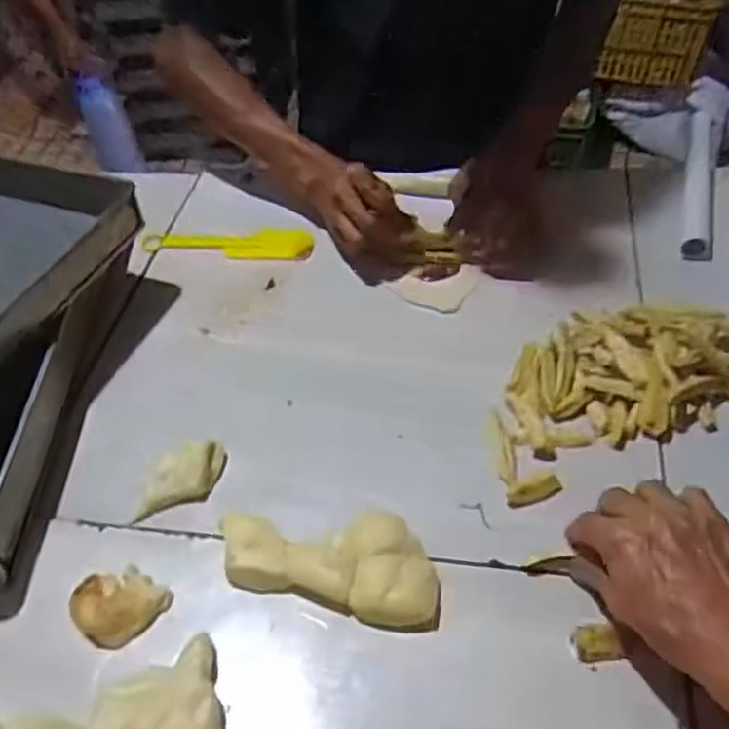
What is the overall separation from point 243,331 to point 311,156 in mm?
214

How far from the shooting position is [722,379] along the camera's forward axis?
0.578 metres

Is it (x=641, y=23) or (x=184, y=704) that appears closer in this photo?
(x=184, y=704)

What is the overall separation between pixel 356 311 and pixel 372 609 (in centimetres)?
31.4

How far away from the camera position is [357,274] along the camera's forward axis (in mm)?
747

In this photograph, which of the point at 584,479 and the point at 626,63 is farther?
the point at 626,63

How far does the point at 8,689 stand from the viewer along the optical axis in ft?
1.600

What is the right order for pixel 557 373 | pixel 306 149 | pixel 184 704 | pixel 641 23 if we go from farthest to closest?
pixel 641 23, pixel 306 149, pixel 557 373, pixel 184 704

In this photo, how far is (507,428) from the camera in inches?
23.17

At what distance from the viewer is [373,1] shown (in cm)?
83.7

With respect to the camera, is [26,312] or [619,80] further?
[619,80]

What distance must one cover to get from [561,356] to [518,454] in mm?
104

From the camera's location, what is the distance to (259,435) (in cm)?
61.7

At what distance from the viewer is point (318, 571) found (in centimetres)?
50.6

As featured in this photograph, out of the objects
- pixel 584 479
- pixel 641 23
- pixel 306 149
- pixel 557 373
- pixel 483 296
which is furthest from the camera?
pixel 641 23

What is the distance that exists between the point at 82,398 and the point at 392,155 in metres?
0.480

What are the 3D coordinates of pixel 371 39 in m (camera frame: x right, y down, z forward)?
(0.009, -0.380, 0.857)

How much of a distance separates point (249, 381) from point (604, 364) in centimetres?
30.8

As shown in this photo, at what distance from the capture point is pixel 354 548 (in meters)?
0.511

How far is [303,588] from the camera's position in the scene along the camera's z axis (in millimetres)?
503

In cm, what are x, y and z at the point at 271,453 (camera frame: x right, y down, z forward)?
(-7.7, 7.4, 60.6)

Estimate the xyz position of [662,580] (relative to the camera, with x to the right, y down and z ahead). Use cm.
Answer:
(16.4, 11.9, 40.4)

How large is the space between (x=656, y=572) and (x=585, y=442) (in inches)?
6.71
